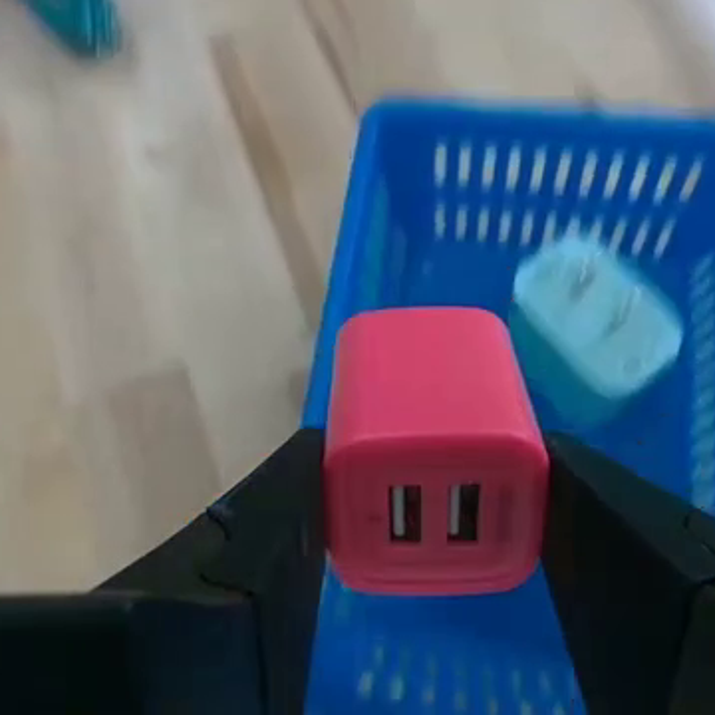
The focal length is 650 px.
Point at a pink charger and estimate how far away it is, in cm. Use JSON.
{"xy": [433, 465], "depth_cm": 8.7}
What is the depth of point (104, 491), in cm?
21.1
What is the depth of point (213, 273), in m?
0.23
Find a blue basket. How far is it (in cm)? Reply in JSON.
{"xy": [483, 177], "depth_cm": 19.3}
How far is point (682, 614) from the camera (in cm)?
6.2
